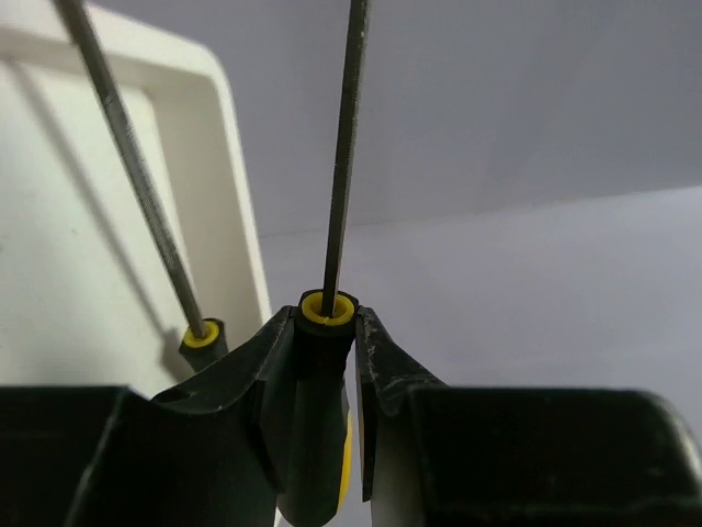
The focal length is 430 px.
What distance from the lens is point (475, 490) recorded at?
29 millimetres

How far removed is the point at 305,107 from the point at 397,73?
3.71 inches

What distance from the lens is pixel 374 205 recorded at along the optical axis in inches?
26.13

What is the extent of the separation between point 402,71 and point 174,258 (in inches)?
12.65

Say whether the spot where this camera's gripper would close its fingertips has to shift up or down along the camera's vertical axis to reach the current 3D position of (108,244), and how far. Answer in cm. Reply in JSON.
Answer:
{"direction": "up", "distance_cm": 2.6}

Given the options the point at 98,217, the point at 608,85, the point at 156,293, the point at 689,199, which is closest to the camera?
the point at 98,217

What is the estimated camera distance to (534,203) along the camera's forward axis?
684mm

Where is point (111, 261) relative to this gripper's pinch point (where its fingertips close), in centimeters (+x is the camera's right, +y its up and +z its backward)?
(-8.7, 1.9, -2.0)

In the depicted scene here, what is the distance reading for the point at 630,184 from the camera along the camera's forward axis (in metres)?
0.65

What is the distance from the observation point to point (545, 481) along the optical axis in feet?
0.10

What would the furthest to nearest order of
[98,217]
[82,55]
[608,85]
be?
[608,85] > [98,217] > [82,55]

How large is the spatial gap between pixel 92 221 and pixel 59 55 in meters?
0.06

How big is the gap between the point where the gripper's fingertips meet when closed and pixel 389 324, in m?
0.54

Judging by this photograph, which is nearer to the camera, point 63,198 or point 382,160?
point 63,198

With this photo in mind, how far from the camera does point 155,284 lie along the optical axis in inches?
7.92

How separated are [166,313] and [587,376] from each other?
59.8 centimetres

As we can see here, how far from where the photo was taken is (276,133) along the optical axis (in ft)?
1.50

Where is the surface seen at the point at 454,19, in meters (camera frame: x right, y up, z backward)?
(0.097, 0.214, -0.368)

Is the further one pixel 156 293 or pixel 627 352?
pixel 627 352

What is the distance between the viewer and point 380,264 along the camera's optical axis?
27.64 inches

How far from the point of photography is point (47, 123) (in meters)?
0.14

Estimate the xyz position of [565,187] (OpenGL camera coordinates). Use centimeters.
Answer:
(33.6, 12.1, -64.5)

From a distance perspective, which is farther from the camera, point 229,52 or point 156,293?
point 229,52

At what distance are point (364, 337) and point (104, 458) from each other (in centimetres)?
8.2

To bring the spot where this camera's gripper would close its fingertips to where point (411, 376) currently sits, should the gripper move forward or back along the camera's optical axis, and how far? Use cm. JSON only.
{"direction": "back", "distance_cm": 6.7}

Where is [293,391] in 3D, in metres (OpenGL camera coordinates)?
(-0.009, -0.022, -0.076)

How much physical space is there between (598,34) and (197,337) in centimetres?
45.1
